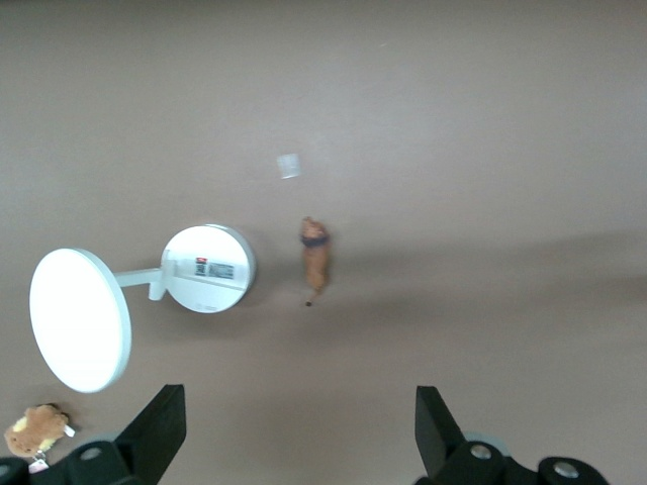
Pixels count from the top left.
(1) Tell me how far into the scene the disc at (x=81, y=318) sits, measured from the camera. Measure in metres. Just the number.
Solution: 0.308
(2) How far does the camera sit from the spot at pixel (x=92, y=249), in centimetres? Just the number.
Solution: 55.0
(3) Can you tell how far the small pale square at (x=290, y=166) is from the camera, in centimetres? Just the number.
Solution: 52.2
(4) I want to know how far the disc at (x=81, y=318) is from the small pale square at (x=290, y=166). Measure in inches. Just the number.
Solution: 12.1
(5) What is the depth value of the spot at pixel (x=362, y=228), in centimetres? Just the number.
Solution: 53.1
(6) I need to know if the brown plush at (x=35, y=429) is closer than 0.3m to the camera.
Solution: no
